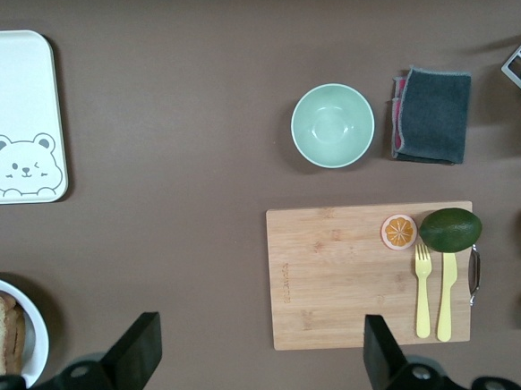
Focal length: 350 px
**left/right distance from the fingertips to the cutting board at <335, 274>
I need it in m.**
Compared with the fingertips, the cutting board at <335, 274> sits off to the side by 0.090m right.

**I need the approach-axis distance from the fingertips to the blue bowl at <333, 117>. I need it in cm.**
Counting only the direction the gripper points, the blue bowl at <333, 117> is ahead of the jaw tips by 39.0cm.

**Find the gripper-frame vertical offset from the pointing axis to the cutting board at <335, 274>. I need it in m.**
The gripper's vertical error to the cutting board at <335, 274>, expressed in its own frame, is 0.111m down.

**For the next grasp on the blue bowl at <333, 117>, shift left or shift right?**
With the gripper as reference, the blue bowl at <333, 117> sits to the right.

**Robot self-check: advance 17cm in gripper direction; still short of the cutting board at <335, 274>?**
yep

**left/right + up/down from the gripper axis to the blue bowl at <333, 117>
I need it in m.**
The sideways and vertical offset from the gripper's axis to the blue bowl at <333, 117> is 0.084m right and 0.139m up.

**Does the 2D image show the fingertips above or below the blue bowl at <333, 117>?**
The fingertips appear below the blue bowl at <333, 117> in the 2D image.

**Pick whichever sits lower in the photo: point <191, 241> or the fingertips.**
The fingertips are lower in the photo.

